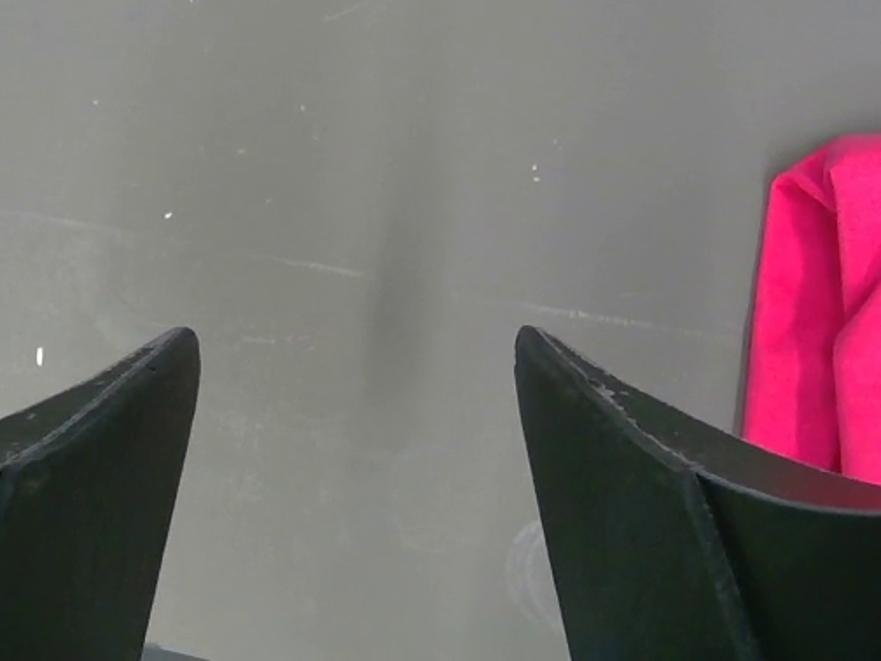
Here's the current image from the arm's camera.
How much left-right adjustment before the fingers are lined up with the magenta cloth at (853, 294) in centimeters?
Right by 18.9 centimeters
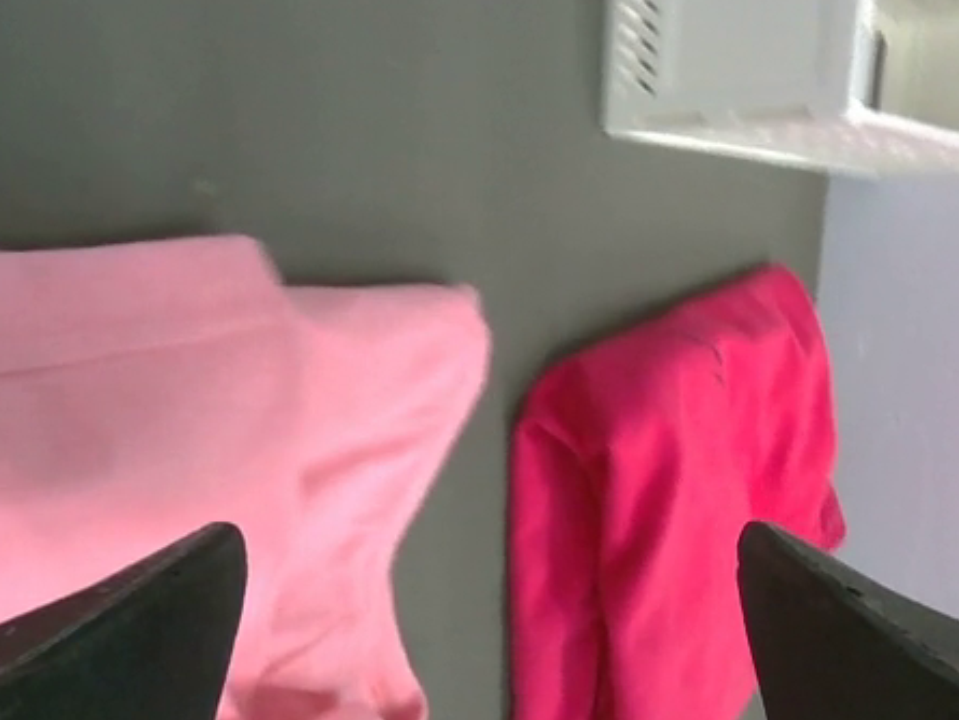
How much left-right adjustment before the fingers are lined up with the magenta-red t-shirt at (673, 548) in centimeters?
Right by 6.2 centimeters
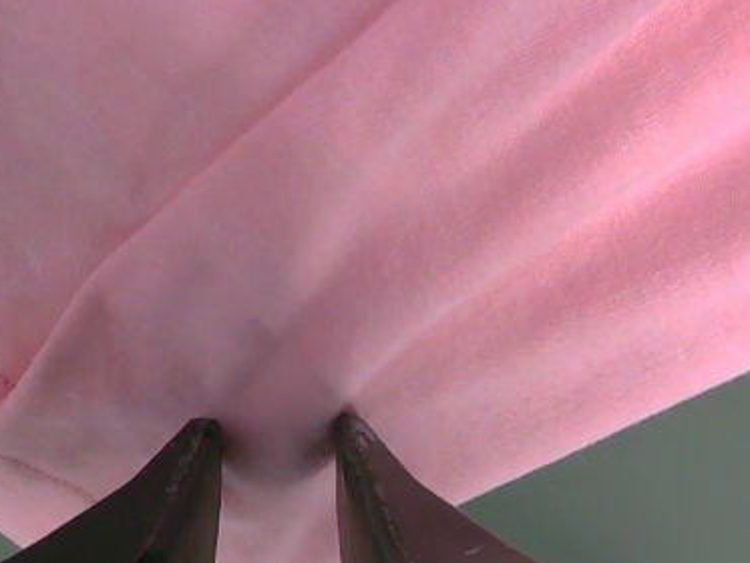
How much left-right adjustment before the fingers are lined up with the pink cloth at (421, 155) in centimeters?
Right by 2.1 centimeters
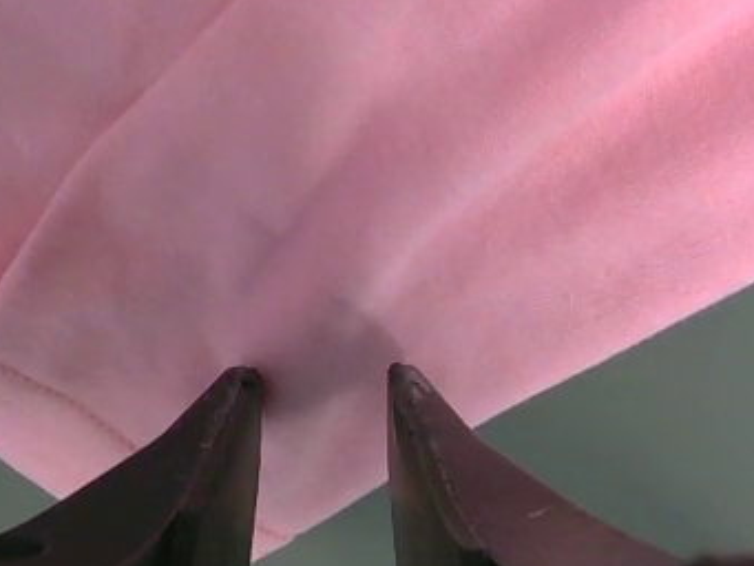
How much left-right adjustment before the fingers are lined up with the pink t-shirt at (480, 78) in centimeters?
Right by 2.1 centimeters
